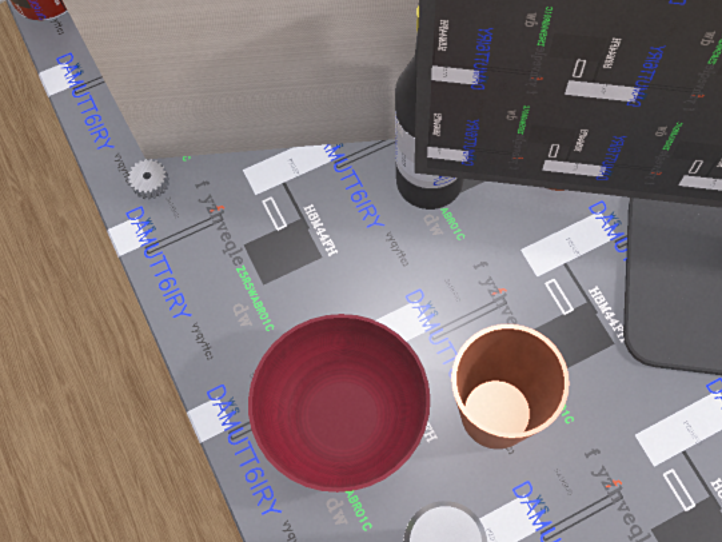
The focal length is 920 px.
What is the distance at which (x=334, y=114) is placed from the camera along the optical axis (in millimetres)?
786

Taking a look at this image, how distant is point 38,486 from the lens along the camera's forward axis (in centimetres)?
150.8

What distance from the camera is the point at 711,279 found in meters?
0.757

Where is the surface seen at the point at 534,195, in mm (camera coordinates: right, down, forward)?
(153, -66, 804)

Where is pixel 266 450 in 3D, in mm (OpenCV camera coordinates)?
(-69, 132, 676)

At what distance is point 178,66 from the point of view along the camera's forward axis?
709 millimetres

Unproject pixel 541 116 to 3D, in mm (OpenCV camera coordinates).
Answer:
(113, -96, 571)

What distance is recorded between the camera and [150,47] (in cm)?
68.5

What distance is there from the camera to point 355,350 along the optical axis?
0.738 metres

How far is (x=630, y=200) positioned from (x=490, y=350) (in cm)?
21.2

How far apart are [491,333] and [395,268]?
5.88 inches

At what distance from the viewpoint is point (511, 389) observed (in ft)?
2.409

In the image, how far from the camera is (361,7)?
0.659 metres

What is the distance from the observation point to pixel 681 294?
2.470ft
